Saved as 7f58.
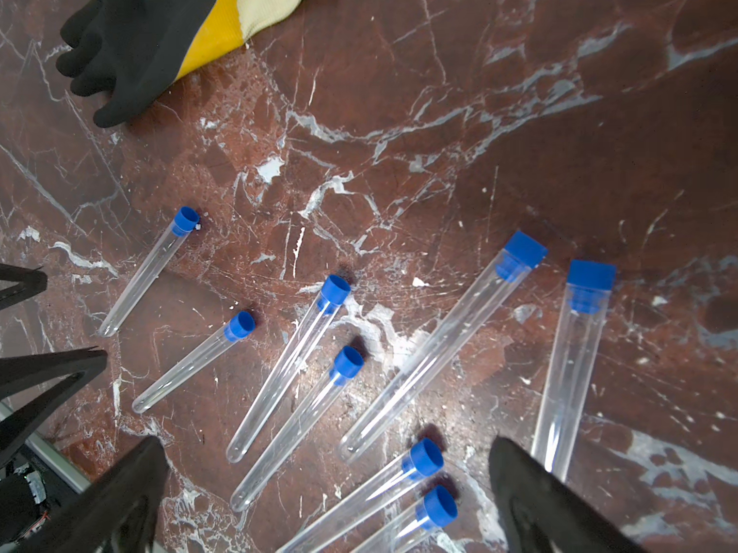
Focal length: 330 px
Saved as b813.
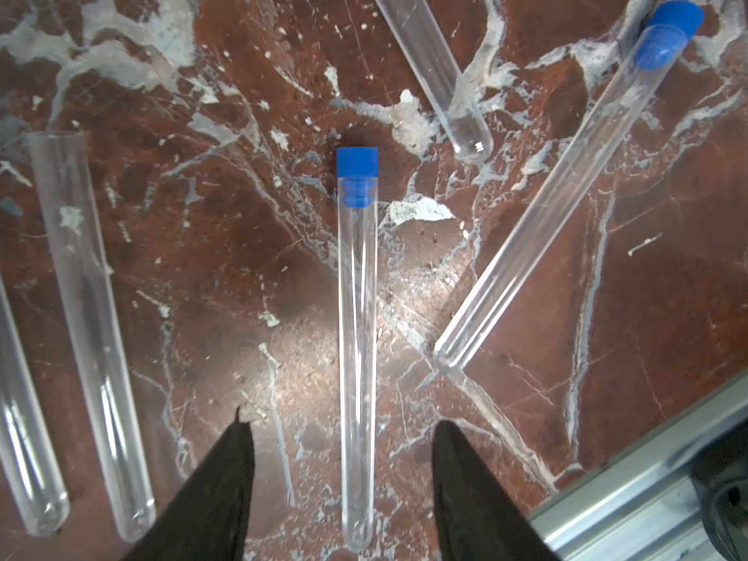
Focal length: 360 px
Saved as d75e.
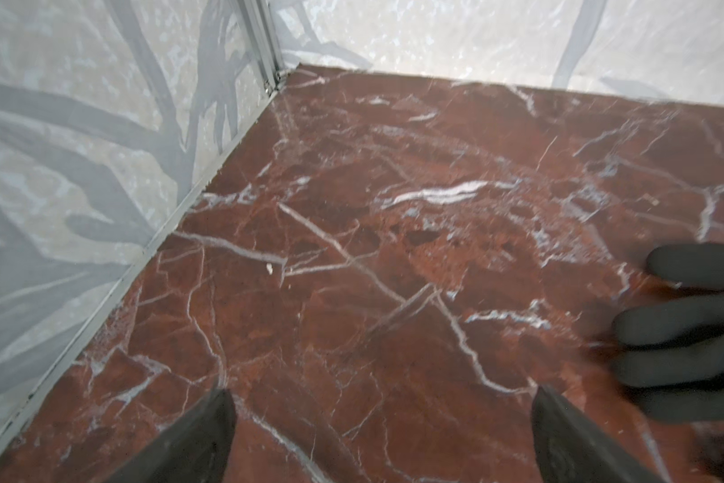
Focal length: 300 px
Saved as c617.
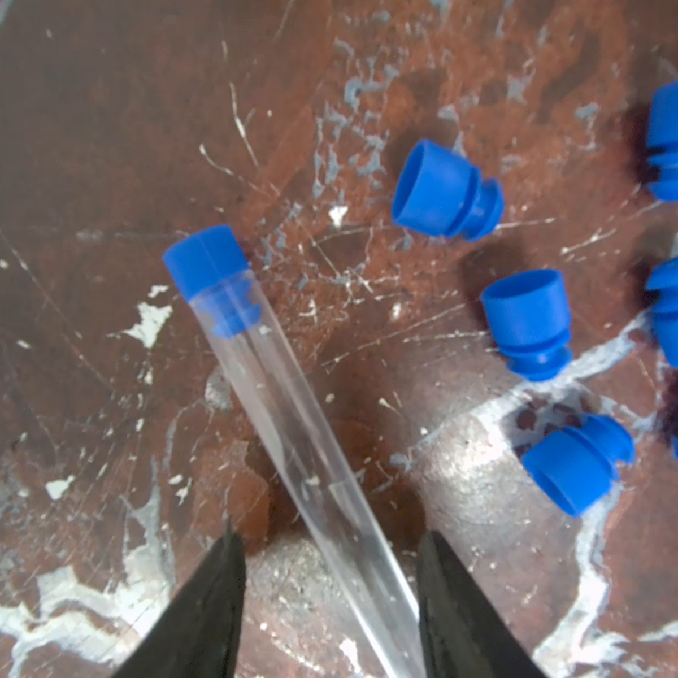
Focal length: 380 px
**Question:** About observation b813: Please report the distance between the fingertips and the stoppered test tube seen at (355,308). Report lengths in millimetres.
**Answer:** 61

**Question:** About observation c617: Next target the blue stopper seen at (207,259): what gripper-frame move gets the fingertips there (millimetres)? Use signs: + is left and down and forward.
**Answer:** (+25, -66, +14)

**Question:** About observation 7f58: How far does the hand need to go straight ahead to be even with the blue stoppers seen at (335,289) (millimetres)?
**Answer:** 101

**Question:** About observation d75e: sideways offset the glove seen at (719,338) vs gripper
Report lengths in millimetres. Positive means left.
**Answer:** -183

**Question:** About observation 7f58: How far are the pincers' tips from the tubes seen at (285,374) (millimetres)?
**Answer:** 134

